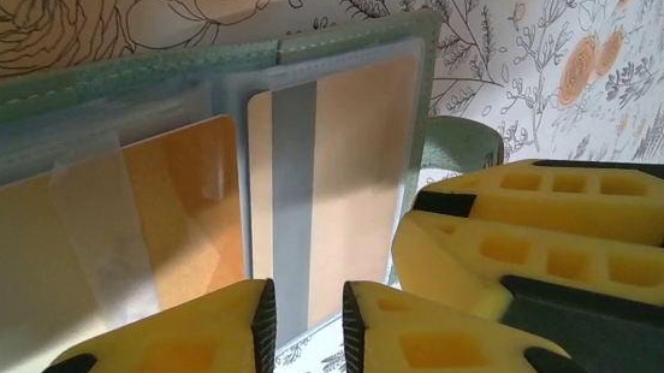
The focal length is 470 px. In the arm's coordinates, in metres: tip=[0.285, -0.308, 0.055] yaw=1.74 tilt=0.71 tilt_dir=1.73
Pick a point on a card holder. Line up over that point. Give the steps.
Card holder: at (93, 81)
Where the gripper would land: (242, 241)
Error right in the image: about -0.022 m
Error up in the image: about 0.043 m
Image right, in the arm's axes = (cos(yaw), sin(yaw)) = (cos(1.74), sin(1.74)) = (-0.168, 0.986)
Image up, in the arm's axes = (-sin(yaw), cos(yaw)) = (-0.986, -0.168)
Move = error right * image right + error up * image up = -0.022 * (-0.168, 0.986) + 0.043 * (-0.986, -0.168) = (-0.039, -0.029) m
Target = tip + move = (0.285, -0.308) + (-0.039, -0.029) = (0.246, -0.337) m
Distance to move = sqrt((-0.039)^2 + (-0.029)^2) = 0.049 m
Lined up already (within 0.02 m)? 0.049 >= 0.02, so no
